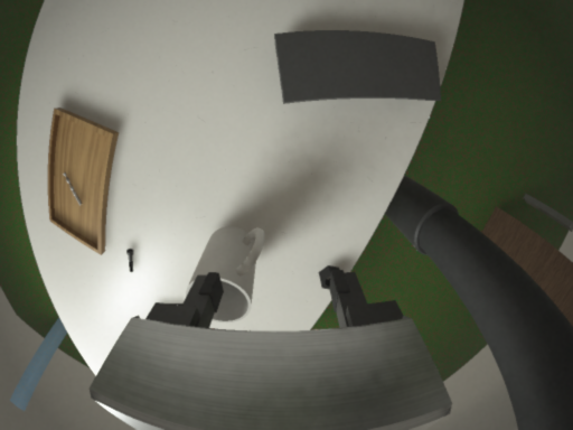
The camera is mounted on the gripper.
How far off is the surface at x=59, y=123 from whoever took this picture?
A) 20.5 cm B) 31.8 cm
A
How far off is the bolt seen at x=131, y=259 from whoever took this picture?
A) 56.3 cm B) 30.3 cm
B
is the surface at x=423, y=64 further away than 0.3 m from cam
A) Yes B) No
B
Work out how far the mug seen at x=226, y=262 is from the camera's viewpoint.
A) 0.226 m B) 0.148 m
A
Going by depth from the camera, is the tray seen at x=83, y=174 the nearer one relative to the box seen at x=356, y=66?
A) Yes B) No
B
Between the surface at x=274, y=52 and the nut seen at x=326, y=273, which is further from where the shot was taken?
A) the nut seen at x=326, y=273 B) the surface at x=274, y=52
A
